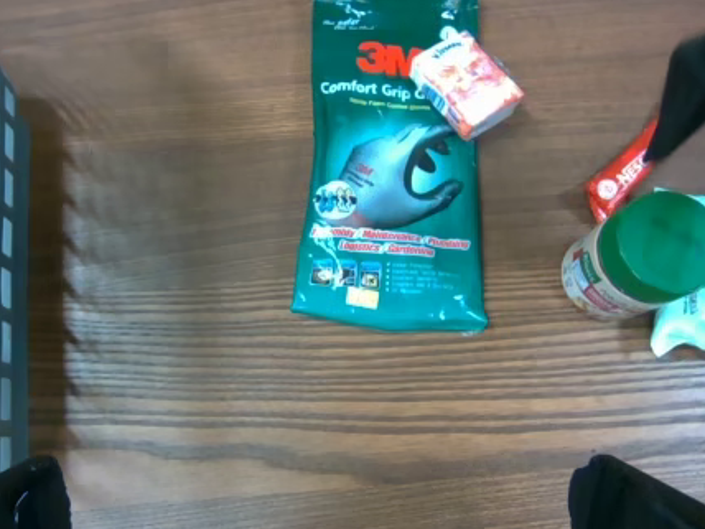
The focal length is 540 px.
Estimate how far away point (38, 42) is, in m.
0.46
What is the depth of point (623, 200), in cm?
40.8
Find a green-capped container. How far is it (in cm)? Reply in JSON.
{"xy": [646, 259], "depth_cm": 31.1}
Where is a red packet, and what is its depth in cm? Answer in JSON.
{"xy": [616, 180], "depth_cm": 40.3}
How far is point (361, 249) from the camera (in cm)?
38.2
